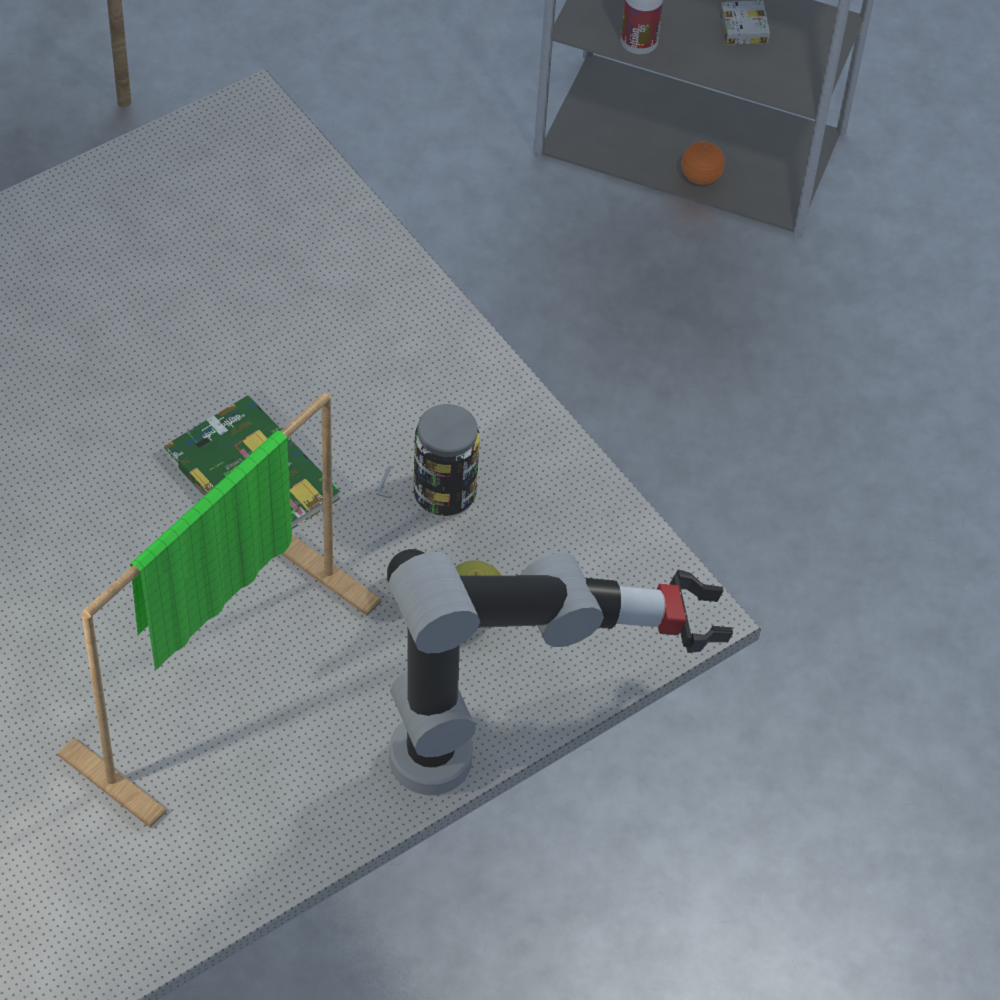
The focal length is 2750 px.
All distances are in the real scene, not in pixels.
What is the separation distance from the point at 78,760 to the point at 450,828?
1126 millimetres

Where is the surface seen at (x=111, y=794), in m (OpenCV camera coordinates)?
(-0.489, 0.371, 3.467)

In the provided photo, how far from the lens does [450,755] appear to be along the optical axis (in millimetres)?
3480

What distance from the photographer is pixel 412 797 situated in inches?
137.57

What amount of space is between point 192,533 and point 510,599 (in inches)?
15.27

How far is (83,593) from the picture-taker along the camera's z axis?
3.652 meters

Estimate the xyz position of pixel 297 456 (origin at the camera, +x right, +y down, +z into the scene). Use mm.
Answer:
(-278, -60, 3774)

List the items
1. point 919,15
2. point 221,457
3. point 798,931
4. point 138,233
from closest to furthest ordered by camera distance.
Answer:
point 221,457, point 138,233, point 798,931, point 919,15

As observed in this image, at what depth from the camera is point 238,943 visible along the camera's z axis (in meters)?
3.372

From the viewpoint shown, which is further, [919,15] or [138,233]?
[919,15]

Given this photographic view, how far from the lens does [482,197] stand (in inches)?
208.65

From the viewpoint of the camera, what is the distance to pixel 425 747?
3400 millimetres

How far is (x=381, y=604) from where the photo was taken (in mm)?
3662

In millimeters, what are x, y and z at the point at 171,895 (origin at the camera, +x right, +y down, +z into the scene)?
(-406, 489, 3400)

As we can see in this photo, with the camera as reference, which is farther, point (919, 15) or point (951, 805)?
point (919, 15)

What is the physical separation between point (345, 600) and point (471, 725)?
34.2 cm

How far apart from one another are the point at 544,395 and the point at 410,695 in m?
0.662

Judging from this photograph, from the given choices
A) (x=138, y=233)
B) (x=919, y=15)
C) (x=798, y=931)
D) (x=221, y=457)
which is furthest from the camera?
(x=919, y=15)

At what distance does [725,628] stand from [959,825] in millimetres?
1215

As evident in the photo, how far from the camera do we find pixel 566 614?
3.399m

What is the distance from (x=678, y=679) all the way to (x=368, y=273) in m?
0.800

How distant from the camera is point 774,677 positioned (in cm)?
469.6

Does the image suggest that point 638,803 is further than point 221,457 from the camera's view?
Yes
